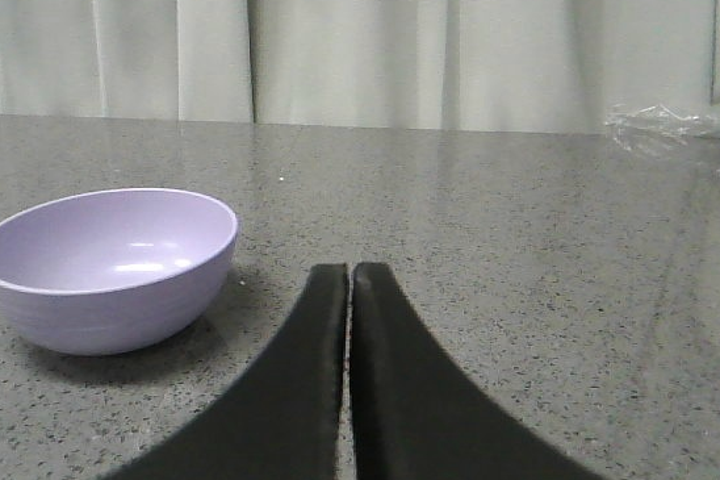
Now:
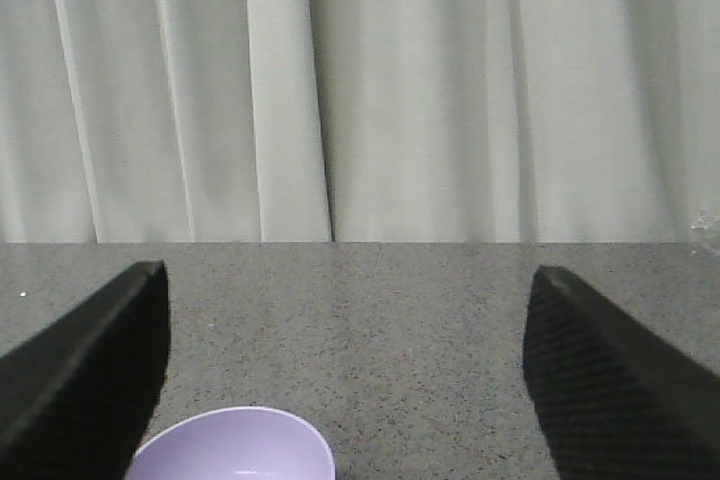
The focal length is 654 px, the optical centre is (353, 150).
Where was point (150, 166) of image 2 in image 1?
[61, 32]
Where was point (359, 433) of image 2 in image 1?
[267, 242]
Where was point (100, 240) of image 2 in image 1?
[2, 111]
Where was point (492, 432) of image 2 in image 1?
[401, 243]
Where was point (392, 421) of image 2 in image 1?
[302, 235]
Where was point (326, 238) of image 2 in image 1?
[247, 118]
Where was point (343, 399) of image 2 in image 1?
[253, 220]
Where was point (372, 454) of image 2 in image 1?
[279, 255]
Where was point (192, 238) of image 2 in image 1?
[104, 113]
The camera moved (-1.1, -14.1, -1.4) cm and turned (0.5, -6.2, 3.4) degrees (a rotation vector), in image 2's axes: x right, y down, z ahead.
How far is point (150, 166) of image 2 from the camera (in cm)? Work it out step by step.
Match in image 1: (61, 32)
Lens distortion: small
With the camera's turn undone = (61, 32) rotated by (-0.5, 6.2, -3.4) degrees = (137, 57)
Parallax in y = 57 − 166 = -109 px
Pixels from centre = 57 − 150 = -93 px
Depth = (focal length × move down − pixels from centre × move ahead) / parallax = (654 × (-14.1) − (-93) × (-1.4)) / (-109) = (-9221.4 − 130.2) / (-109) = -9351.6 / (-109) = 85.8 cm
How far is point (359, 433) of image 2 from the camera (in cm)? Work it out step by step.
Match in image 1: (267, 242)
Lens distortion: small
With the camera's turn undone = (267, 242) rotated by (-0.5, 6.2, -3.4) degrees = (344, 250)
Parallax in y = 250 − 433 = -183 px
Pixels from centre = 250 − 150 = 100 px
Depth = (focal length × move down − pixels from centre × move ahead) / parallax = (654 × (-14.1) − 100 × (-1.4)) / (-183) = (-9221.4 − (-140)) / (-183) = -9081.4 / (-183) = 49.6 cm
